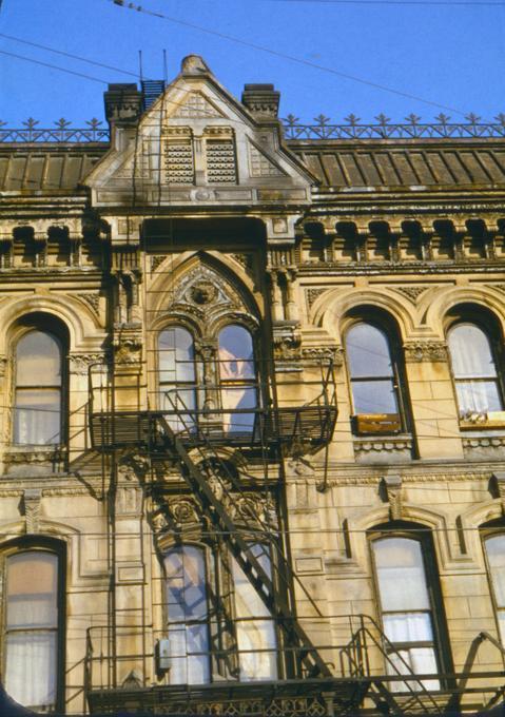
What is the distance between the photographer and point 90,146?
23.2 m

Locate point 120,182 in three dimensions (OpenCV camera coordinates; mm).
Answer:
(-2358, -3141, 20969)

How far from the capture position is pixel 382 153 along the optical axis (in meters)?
23.6

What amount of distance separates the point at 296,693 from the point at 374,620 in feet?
6.57

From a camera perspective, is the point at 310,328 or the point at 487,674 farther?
the point at 310,328

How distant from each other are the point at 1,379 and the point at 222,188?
5187 mm

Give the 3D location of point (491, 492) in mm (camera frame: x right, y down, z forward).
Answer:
(3960, 2224, 19391)

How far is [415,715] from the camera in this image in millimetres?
16266

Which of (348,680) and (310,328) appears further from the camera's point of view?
(310,328)

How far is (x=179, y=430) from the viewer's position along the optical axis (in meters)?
19.5

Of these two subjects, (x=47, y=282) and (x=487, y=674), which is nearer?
(x=487, y=674)

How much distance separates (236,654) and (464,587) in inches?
149

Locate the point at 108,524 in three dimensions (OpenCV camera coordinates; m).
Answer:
(-2.29, 2.63, 18.59)

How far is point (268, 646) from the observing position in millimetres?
18094

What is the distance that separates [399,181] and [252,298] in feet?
13.6

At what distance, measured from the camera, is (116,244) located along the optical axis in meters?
20.4

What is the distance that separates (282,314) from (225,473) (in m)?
3.10

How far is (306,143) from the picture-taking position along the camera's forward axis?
926 inches

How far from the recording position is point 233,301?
20875 mm

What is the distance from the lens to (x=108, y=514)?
1867 cm

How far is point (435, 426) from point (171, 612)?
550cm
